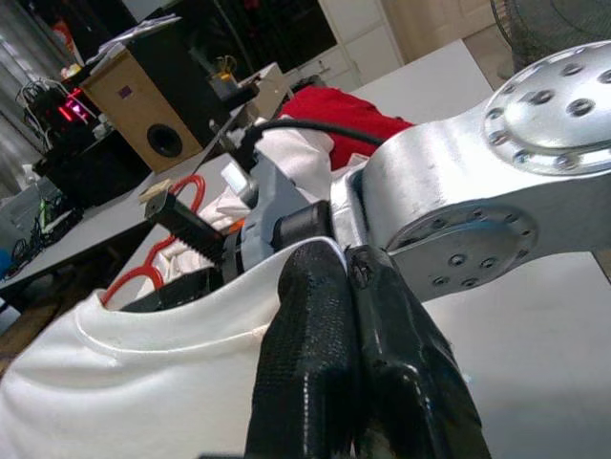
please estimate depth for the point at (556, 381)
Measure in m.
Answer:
~0.230 m.
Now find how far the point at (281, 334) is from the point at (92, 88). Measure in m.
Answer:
~1.245 m.
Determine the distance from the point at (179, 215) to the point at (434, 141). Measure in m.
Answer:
~0.113 m.
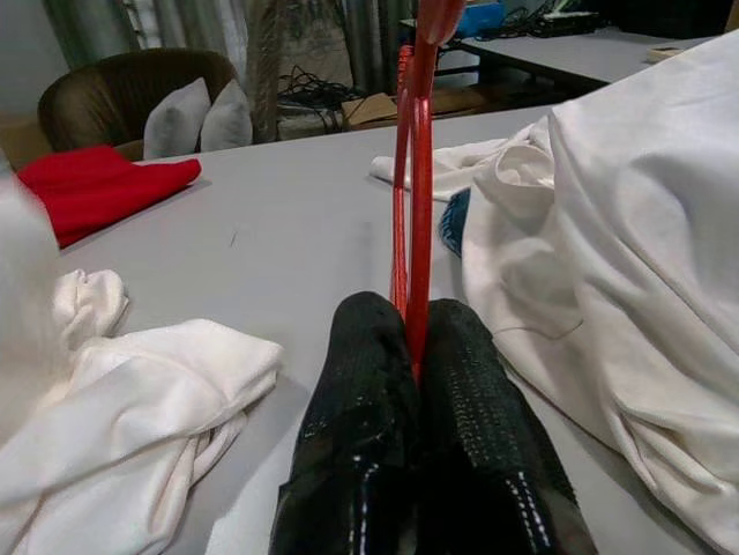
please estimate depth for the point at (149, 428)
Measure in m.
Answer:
~0.182 m.
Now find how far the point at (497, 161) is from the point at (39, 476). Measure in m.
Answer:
~0.288 m.
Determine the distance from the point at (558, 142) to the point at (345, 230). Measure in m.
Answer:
~0.200 m.
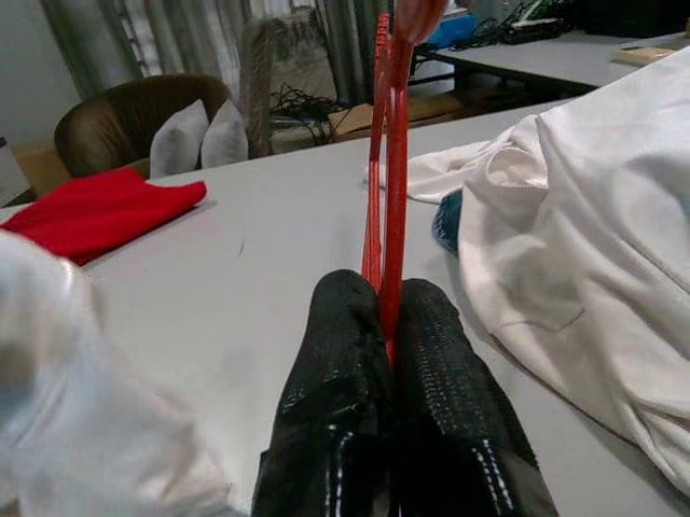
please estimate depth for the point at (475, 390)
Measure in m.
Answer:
~0.060 m.
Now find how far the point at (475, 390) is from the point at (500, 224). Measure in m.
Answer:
~0.268 m.
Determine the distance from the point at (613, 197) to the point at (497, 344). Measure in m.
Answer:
~0.105 m.
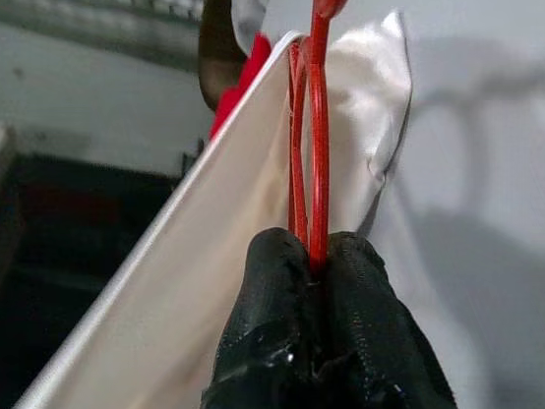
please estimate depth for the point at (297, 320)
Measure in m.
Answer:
~0.063 m.
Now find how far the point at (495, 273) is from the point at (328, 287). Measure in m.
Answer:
~0.078 m.
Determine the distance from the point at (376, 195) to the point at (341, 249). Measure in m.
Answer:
~0.124 m.
